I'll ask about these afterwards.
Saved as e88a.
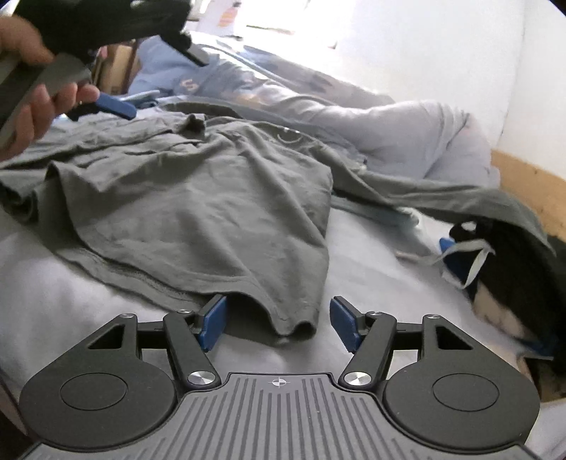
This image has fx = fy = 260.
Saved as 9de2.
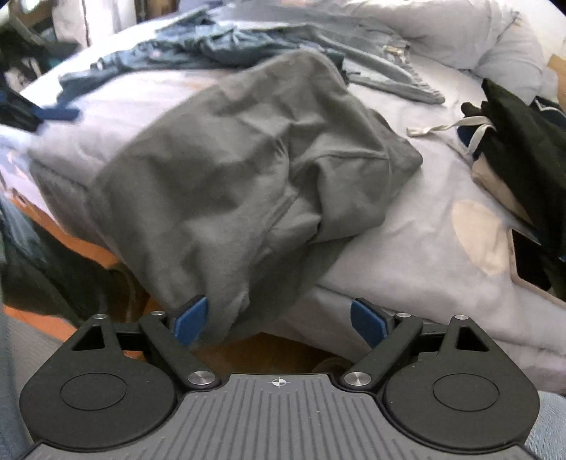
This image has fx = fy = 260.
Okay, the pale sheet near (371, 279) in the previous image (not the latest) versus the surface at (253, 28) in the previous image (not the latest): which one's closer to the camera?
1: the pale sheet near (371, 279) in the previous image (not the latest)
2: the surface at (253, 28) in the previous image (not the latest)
1

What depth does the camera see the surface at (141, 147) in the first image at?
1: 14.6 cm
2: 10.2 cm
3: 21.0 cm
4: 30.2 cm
4

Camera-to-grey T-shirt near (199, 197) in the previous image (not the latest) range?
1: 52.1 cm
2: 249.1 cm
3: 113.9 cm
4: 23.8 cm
4

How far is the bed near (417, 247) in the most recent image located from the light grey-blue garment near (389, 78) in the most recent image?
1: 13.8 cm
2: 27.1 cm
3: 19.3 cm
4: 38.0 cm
4

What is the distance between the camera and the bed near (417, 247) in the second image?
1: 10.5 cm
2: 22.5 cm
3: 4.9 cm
2

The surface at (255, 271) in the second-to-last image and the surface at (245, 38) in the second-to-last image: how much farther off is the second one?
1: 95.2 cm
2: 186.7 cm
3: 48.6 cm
1

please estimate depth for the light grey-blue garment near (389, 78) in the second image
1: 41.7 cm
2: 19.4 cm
1

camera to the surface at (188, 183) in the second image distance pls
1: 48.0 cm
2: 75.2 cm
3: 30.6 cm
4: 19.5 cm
4

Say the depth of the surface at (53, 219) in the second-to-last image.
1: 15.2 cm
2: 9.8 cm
1

